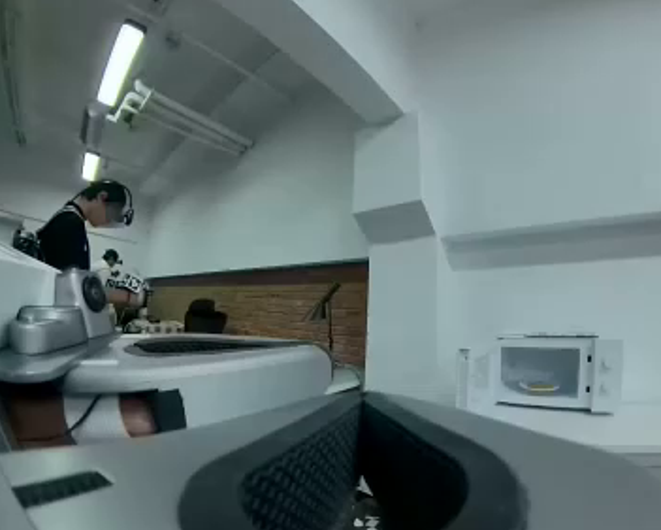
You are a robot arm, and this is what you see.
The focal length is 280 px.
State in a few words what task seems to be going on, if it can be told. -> Unclear, possibly microwave use
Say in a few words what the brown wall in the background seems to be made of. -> Exposed bricks
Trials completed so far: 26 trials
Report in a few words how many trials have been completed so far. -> 26 trials
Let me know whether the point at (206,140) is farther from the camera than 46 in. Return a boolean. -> true
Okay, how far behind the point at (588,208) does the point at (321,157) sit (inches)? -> 49.2
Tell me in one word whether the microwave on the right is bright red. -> White
